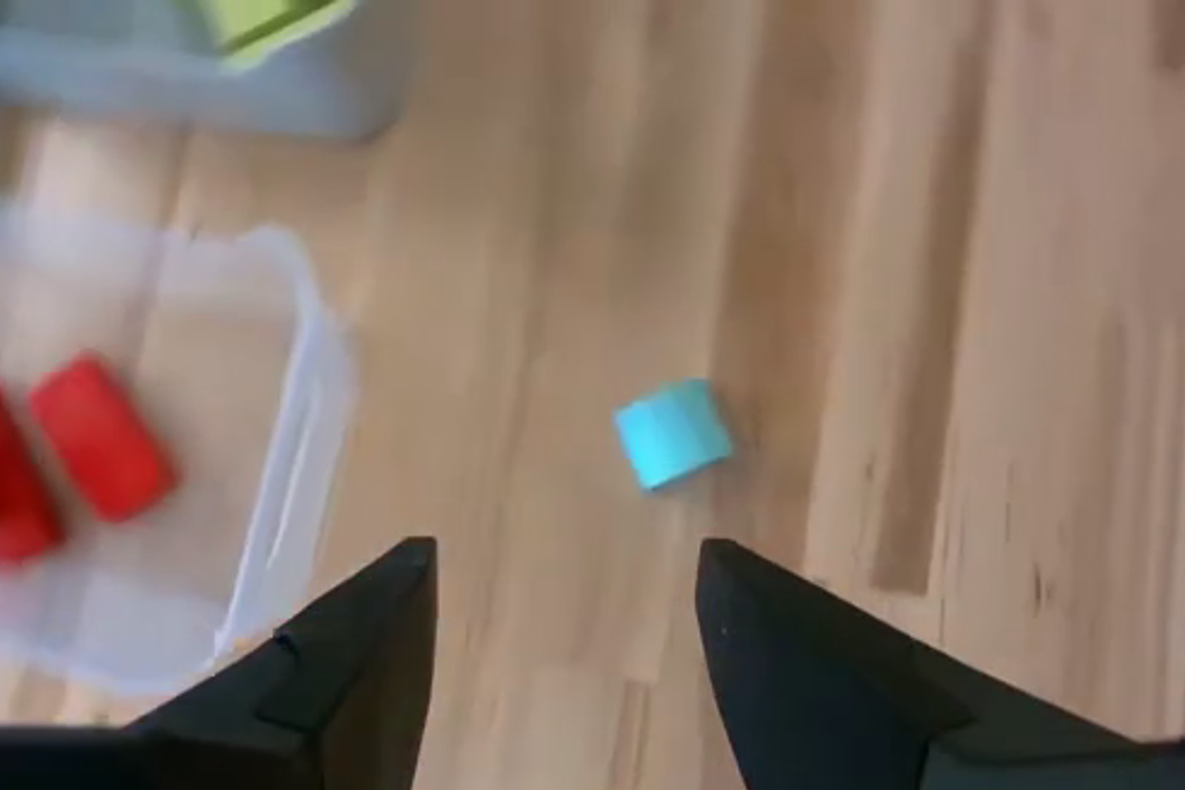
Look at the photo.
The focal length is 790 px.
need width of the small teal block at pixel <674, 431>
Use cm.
3.6cm

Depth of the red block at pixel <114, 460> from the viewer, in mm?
292mm

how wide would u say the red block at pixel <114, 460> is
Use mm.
32mm

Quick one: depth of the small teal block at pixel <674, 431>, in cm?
27.8cm

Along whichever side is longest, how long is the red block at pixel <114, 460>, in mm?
63mm

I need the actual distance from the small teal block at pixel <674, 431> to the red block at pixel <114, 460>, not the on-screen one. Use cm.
20.7cm

